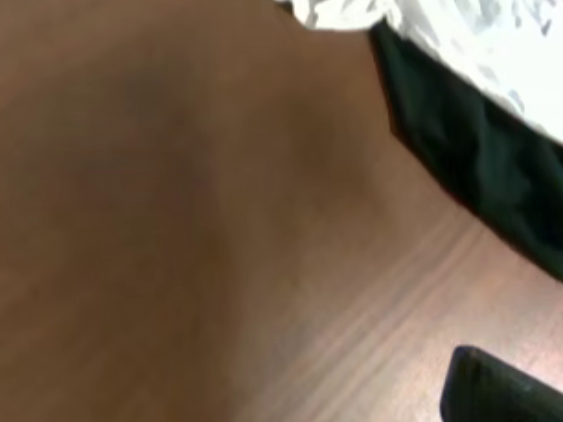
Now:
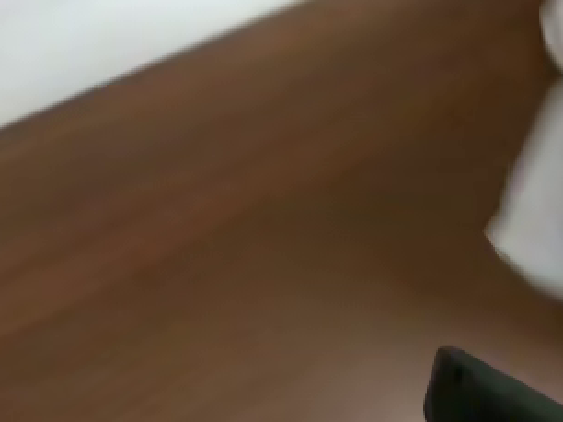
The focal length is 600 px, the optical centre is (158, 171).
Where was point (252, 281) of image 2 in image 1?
[26, 175]
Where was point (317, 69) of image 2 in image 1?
out of view
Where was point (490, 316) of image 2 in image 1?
[296, 176]
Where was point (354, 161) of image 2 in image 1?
[131, 42]
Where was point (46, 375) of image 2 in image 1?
out of view
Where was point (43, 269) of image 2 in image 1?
out of view
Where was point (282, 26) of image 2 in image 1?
out of view
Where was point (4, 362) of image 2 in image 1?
out of view
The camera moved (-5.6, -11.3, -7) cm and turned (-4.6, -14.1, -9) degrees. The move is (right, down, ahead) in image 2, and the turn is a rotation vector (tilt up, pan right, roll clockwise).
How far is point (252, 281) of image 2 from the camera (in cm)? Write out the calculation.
Match in image 1: (26, 175)
Lens distortion: small
With the camera's turn undone = (26, 175) rotated by (4.6, 14.1, 9) degrees = (180, 118)
Disparity in y = 118 - 281 = -163 px
Pixels from centre = 118 - 171 = -53 px
Depth = (focal length * move down - pixels from centre * move ahead) / disparity = (600 * (-11.3) - (-53) * (-7)) / (-163) = (-6780 - 371) / (-163) = -7151 / (-163) = 43.9 cm
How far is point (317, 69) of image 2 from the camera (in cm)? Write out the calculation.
Match in image 1: out of view, so can't triangulate
Depth ≈ 51.8 cm
